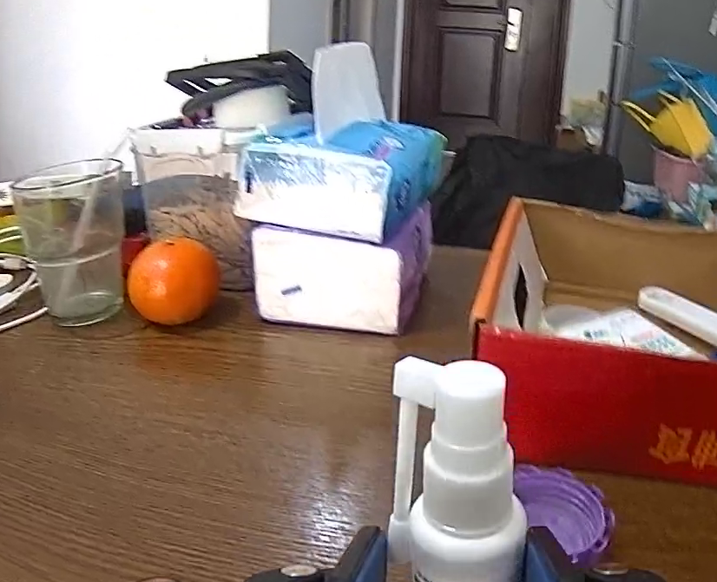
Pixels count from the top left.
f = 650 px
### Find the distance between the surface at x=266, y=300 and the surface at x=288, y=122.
12.7 cm

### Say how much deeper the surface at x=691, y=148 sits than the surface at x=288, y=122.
172.1 cm

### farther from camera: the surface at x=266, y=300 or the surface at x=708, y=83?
The surface at x=708, y=83

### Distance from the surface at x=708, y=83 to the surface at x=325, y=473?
241.9 cm

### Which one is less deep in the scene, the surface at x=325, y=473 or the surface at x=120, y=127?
The surface at x=325, y=473

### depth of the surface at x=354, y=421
32.5 cm

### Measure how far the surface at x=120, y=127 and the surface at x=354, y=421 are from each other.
284.0 cm

